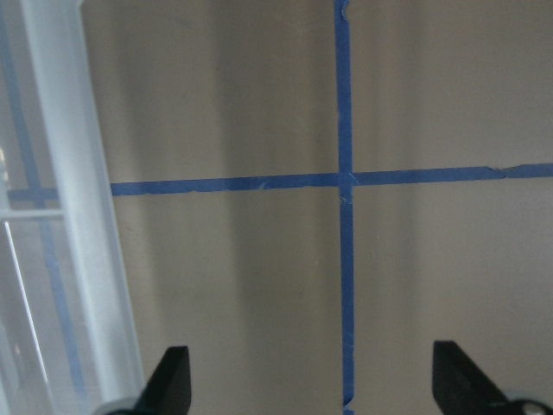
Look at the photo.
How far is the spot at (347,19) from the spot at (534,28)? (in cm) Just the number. 12.4
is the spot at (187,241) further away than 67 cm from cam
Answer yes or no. No.
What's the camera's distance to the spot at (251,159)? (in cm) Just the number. 29.8
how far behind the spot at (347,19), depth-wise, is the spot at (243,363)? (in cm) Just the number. 7.5
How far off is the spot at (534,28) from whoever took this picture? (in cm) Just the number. 26.6
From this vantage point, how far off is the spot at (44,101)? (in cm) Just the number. 29.3
